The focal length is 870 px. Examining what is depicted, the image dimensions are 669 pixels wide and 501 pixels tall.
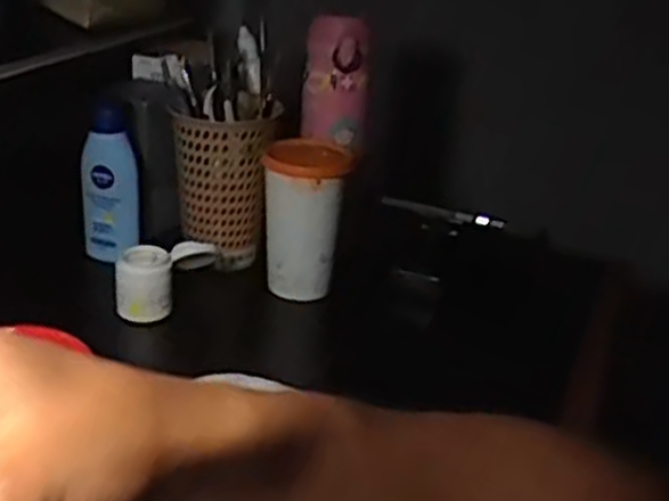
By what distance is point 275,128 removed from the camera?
74.5 cm

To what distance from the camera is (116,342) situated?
0.914m

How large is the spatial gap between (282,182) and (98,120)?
176mm

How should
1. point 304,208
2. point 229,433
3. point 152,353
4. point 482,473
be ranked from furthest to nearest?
point 152,353 → point 304,208 → point 482,473 → point 229,433

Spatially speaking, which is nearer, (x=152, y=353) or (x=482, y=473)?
(x=482, y=473)

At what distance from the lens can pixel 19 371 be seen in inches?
9.60

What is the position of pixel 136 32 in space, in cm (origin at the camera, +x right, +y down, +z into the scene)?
(-18.8, -20.7, 82.5)

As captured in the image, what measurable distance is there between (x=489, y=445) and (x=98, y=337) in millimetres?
657

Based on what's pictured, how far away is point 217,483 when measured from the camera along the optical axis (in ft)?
0.881

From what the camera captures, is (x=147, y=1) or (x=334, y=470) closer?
(x=334, y=470)

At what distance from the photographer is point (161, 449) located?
9.65 inches

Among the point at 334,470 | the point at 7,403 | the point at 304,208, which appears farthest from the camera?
the point at 304,208

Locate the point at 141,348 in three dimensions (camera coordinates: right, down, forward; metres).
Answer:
(-0.203, 0.104, 0.916)

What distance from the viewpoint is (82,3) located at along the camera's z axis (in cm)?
81.8

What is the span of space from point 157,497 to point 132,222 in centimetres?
53.9

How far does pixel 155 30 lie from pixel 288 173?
0.233m

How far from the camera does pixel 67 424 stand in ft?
0.769

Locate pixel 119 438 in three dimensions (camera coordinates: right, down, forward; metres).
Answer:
(-0.059, 0.052, 0.238)

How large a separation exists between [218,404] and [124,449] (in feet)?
0.123

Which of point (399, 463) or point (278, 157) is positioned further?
point (278, 157)

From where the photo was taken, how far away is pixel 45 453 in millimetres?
227

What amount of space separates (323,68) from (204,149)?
0.409 ft

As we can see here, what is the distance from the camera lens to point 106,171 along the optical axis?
2.472ft
